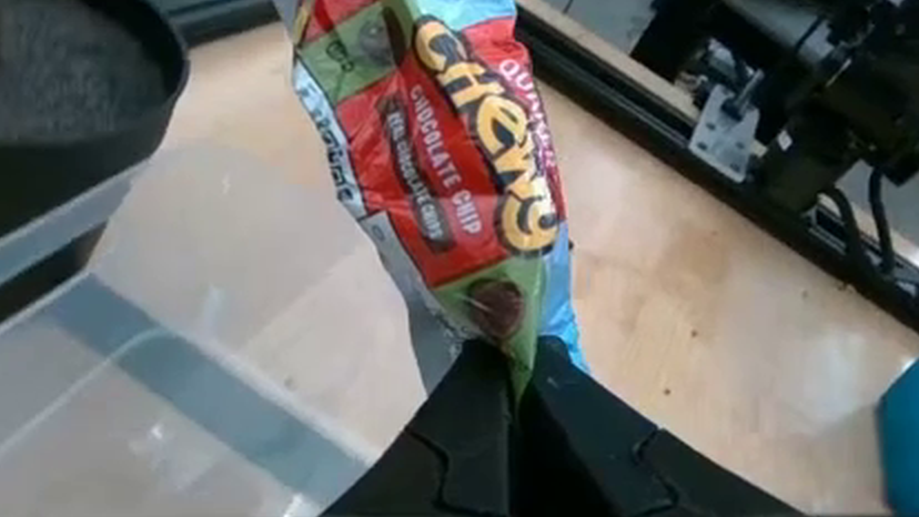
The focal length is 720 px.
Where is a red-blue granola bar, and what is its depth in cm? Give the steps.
Location: (438, 94)
Edge pixels: (327, 155), (544, 109)
Span in pixels = √((544 − 327)² + (155 − 109)²) = 222 px
True span ≈ 3.0 cm
Depth = focal length × true span ÷ span in pixels = 720 × 3.0 ÷ 222 = 9.7 cm
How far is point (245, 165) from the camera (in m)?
0.361
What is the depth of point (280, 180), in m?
0.364
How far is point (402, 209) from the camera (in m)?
0.096
